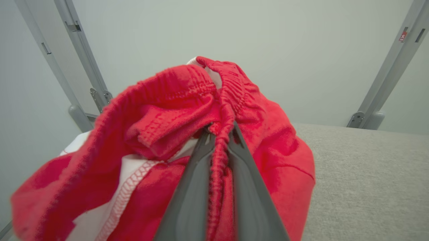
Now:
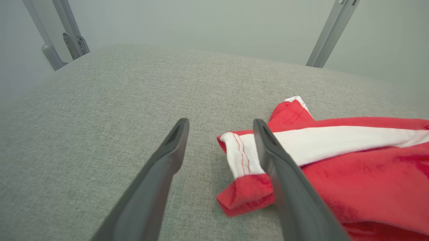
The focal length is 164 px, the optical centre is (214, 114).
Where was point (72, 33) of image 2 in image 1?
[99, 88]
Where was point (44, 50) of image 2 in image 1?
[70, 111]
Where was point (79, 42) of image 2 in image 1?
[106, 96]
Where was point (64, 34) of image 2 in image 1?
[91, 89]
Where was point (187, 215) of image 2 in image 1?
out of view
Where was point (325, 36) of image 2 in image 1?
[382, 79]
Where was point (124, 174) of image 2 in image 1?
out of view
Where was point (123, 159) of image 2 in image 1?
out of view
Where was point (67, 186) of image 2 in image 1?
out of view
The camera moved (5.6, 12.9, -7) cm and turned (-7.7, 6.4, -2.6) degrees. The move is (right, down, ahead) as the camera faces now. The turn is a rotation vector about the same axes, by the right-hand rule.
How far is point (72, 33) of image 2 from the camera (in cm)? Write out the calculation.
In image 1: (99, 88)
Lens distortion: too large to triangulate
Depth ≈ 67.2 cm
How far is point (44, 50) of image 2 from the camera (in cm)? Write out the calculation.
In image 1: (70, 111)
Lens distortion: too large to triangulate
Depth ≈ 57.5 cm
